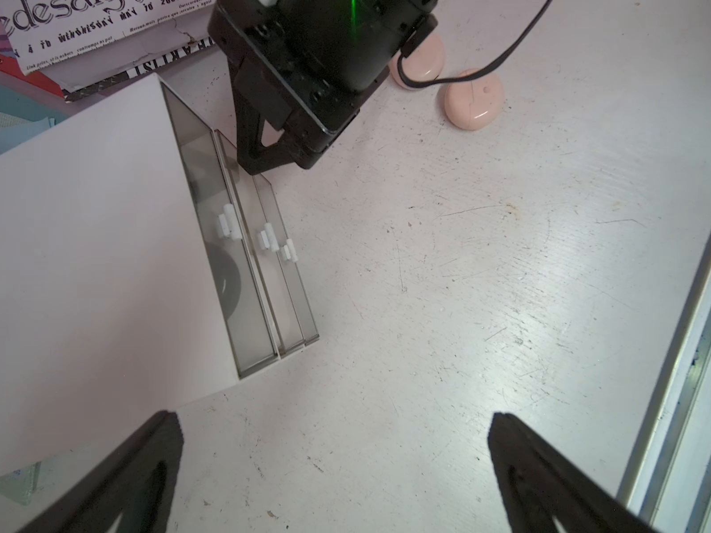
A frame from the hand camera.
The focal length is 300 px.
Which of the spot at pixel (430, 105) or the spot at pixel (143, 486) is the shorter distance from the camera? spot at pixel (143, 486)
Which of the spot at pixel (526, 418) or the spot at pixel (14, 351) is the shorter distance from the camera? spot at pixel (14, 351)
Which of the spot at pixel (683, 266) or the spot at pixel (15, 101) is the shorter distance from the camera? spot at pixel (683, 266)
Could you work out the distance between the spot at pixel (143, 486) and the desk at pixel (474, 277)? Measure in metres. Digits only. 0.248
Tell me the distance from the viewpoint to the desk at pixel (474, 277). Measure in metres. Digits only. 0.262
